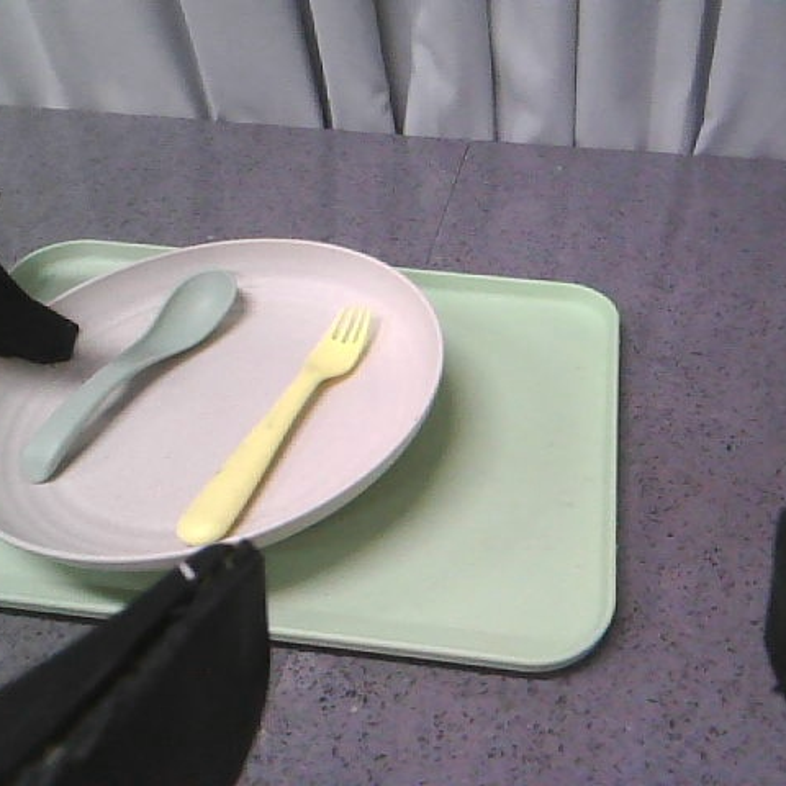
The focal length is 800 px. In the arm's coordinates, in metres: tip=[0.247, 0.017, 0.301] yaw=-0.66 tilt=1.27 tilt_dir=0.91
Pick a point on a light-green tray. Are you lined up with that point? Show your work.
Light-green tray: at (474, 557)
Where the gripper would land, going straight down: below the picture
Offset right in the picture ≈ -0.016 m
Offset up in the picture ≈ 0.158 m
Picture right, in the arm's axes = (cos(yaw), sin(yaw)) = (cos(-0.66), sin(-0.66)) = (0.790, -0.613)
Picture up, in the arm's axes = (-sin(yaw), cos(yaw)) = (0.613, 0.790)
Move = offset right × picture right + offset up × picture up = -0.016 × (0.790, -0.613) + 0.158 × (0.613, 0.790) = (0.084, 0.135) m
Target = tip + move = (0.247, 0.017) + (0.084, 0.135) = (0.331, 0.152) m
Length of the move = √(0.084² + 0.135²) = 0.159 m
Lined up (within 0.02 m)? 0.159 ≥ 0.02, so no
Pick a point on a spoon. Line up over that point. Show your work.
Spoon: at (194, 310)
Where the gripper would land, going straight down: below the picture
Offset right in the picture ≈ -0.180 m
Offset up in the picture ≈ 0.317 m
Picture right, in the arm's axes = (cos(yaw), sin(yaw)) = (cos(-0.66), sin(-0.66)) = (0.790, -0.613)
Picture up, in the arm's axes = (-sin(yaw), cos(yaw)) = (0.613, 0.790)
Move = offset right × picture right + offset up × picture up = -0.180 × (0.790, -0.613) + 0.317 × (0.613, 0.790) = (0.052, 0.361) m
Target = tip + move = (0.247, 0.017) + (0.052, 0.361) = (0.299, 0.378) m
Length of the move = √(0.052² + 0.361²) = 0.365 m
Lined up before moving (within 0.02 m)? 0.365 ≥ 0.02, so no
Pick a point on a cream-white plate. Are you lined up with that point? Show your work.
Cream-white plate: at (105, 514)
Where the gripper would land, going straight down: below the picture
Offset right in the picture ≈ -0.184 m
Offset up in the picture ≈ 0.180 m
Picture right, in the arm's axes = (cos(yaw), sin(yaw)) = (cos(-0.66), sin(-0.66)) = (0.790, -0.613)
Picture up, in the arm's axes = (-sin(yaw), cos(yaw)) = (0.613, 0.790)
Move = offset right × picture right + offset up × picture up = -0.184 × (0.790, -0.613) + 0.180 × (0.613, 0.790) = (-0.035, 0.255) m
Target = tip + move = (0.247, 0.017) + (-0.035, 0.255) = (0.212, 0.272) m
Length of the move = √((-0.035)² + 0.255²) = 0.257 m
Lined up (within 0.02 m)? 0.257 ≥ 0.02, so no
